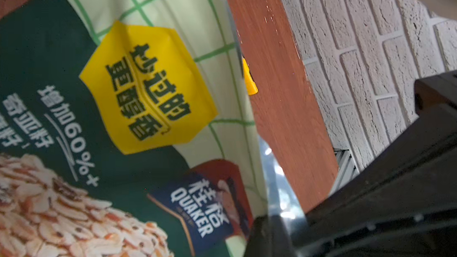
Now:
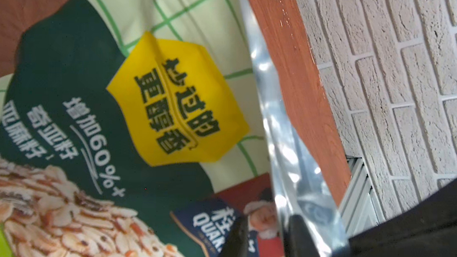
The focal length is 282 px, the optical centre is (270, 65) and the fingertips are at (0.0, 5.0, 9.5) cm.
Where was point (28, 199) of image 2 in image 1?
[6, 187]
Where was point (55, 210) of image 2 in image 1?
[34, 196]
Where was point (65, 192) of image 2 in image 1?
[43, 179]
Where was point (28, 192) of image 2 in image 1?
[6, 181]
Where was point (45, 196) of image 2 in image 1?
[23, 184]
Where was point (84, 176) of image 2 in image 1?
[61, 163]
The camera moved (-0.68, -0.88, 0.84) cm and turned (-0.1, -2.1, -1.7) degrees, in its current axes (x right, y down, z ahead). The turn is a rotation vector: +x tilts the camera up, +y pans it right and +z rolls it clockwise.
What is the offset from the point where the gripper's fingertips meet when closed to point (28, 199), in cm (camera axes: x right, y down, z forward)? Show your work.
In image 1: (6, 187)
Lens distortion: small
Without the rotation = (6, 187) rotated by (0.1, 2.1, 1.7) degrees = (22, 175)
Disparity in y = 175 - 199 = -24 px
Pixels from centre = 175 - 65 = 110 px
Depth = (focal length * move down - pixels from centre * move ahead) / disparity = (282 * (-0.88) - 110 * 0.84) / (-24) = (-248.16 - 92.4) / (-24) = -340.56 / (-24) = 14.2 cm
Right of the camera ~ -12.2 cm
Down from the camera ~ 6.3 cm
Offset = (right, down, depth) - fingertips = (-12.2, 6.3, 14.2) - (0.0, 5.0, 9.5) = (-12.2, 1.3, 4.7) cm
Between the fingers? no
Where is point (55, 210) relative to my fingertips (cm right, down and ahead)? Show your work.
In image 1: (34, 196)
Lens distortion: small
Without the rotation = (34, 196) rotated by (0.1, 2.1, 1.7) degrees = (48, 185)
Disparity in y = 185 - 210 = -25 px
Pixels from centre = 185 - 65 = 120 px
Depth = (focal length * move down - pixels from centre * move ahead) / disparity = (282 * (-0.88) - 120 * 0.84) / (-25) = (-248.16 - 100.8) / (-25) = -348.96 / (-25) = 14.0 cm
Right of the camera ~ -10.7 cm
Down from the camera ~ 6.7 cm
Offset = (right, down, depth) - fingertips = (-10.7, 6.7, 14.0) - (0.0, 5.0, 9.5) = (-10.7, 1.7, 4.5) cm
Between the fingers? no
